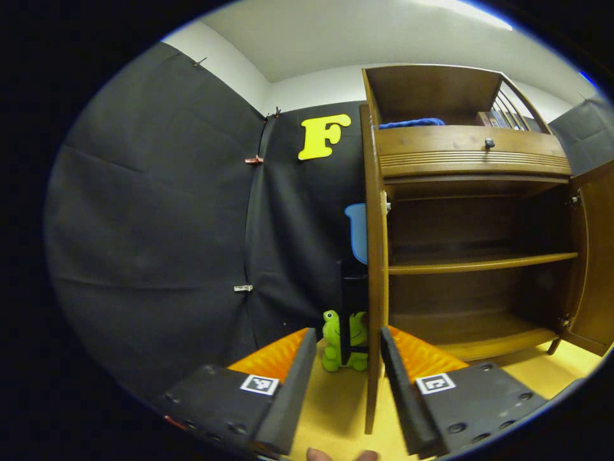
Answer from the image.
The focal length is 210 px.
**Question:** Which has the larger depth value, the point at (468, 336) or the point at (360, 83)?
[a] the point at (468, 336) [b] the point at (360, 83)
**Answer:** b

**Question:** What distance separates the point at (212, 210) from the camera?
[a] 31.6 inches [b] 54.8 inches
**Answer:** a

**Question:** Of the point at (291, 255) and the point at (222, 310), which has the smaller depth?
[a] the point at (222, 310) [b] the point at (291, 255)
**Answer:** a

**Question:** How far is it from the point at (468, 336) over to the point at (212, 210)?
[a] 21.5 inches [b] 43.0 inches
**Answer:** b

